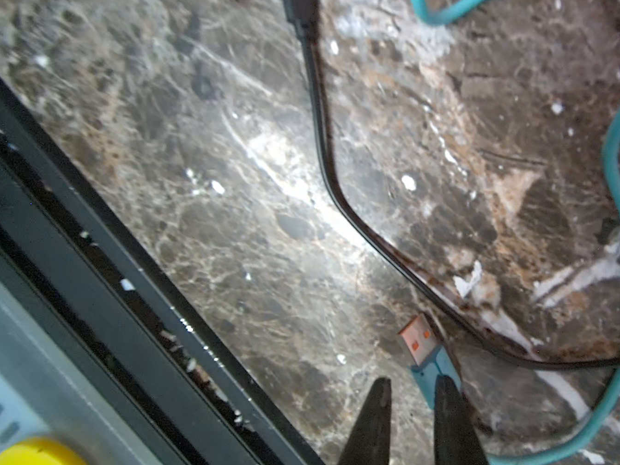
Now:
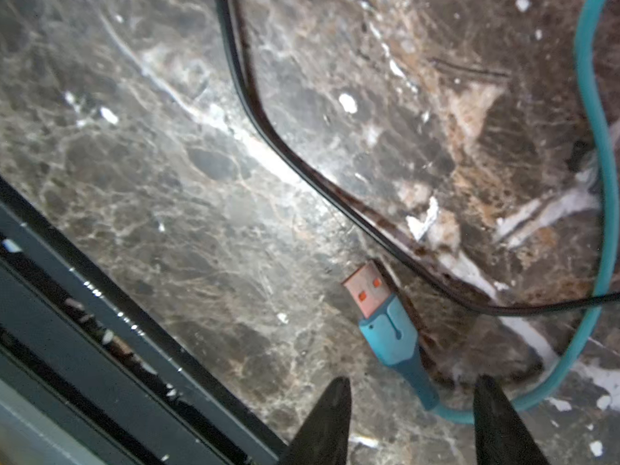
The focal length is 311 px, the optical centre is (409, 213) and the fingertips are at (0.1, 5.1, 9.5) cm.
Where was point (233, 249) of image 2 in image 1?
[304, 297]
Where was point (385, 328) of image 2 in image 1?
[433, 374]
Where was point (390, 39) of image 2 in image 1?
[445, 134]
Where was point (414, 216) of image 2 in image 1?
[460, 276]
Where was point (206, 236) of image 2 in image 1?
[284, 286]
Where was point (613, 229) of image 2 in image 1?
out of view
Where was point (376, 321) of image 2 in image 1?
[427, 369]
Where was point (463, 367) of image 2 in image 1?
[500, 415]
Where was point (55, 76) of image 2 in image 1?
[181, 157]
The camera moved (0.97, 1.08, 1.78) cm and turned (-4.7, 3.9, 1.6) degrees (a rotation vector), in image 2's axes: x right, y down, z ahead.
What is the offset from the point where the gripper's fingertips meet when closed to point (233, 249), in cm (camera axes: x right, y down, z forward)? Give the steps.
Match in image 1: (304, 297)
Lens distortion: small
With the camera's turn undone = (304, 297) rotated by (4.7, -3.9, -1.6) degrees = (284, 275)
Shift in x = 284 - 233 = 51 px
Pixels from centre = 284 - 409 = -125 px
Depth = (focal length · move right - pixels from centre · move ahead) / shift = (311 · 0.97 - (-125) · 1.78) / 51 = (301.67 - (-222.5)) / 51 = 524.17 / 51 = 10.3 cm
Right of the camera = (x - centre x) · depth / focal length = (233 - 409) · 10.3 / 311 = -5.8 cm
Down from the camera = (y - centre y) · depth / focal length = (249 - 213) · 10.3 / 311 = 1.2 cm
Offset = (right, down, depth) - fingertips = (-5.8, 1.2, 10.3) - (0.1, 5.1, 9.5) = (-5.9, -3.9, 0.8) cm
If I closed now, would that point be between the fingertips? no
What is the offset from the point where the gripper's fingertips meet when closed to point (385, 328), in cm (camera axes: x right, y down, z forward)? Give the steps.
Match in image 1: (433, 374)
Lens distortion: small
With the camera's turn undone = (433, 374) rotated by (4.7, -3.9, -1.6) degrees = (415, 342)
Shift in x = 415 - 385 = 30 px
Pixels from centre = 415 - 409 = 6 px
Depth = (focal length · move right - pixels from centre · move ahead) / shift = (311 · 0.97 - 6 · 1.78) / 30 = (301.67 - 10.68) / 30 = 290.99 / 30 = 9.7 cm
Right of the camera ≈ -0.7 cm
Down from the camera ≈ 3.3 cm
Offset = (right, down, depth) - fingertips = (-0.7, 3.3, 9.7) - (0.1, 5.1, 9.5) = (-0.8, -1.8, 0.2) cm
If I closed now, would that point be between the fingertips? maybe
